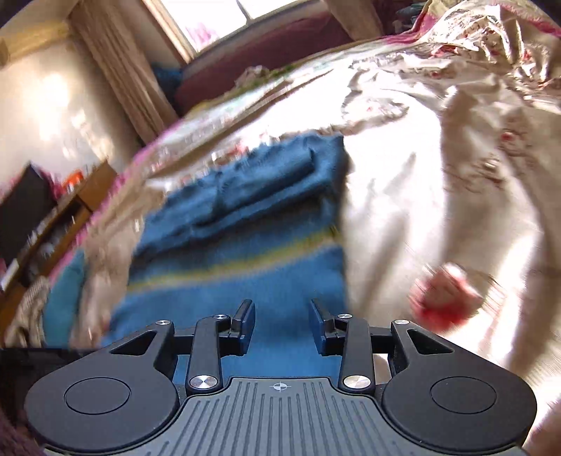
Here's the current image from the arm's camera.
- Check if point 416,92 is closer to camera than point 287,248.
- nope
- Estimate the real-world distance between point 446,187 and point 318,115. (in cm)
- 32.7 centimeters
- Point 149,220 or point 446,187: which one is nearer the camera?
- point 446,187
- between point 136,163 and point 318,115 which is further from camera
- point 136,163
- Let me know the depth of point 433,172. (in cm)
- 21.4 centimeters
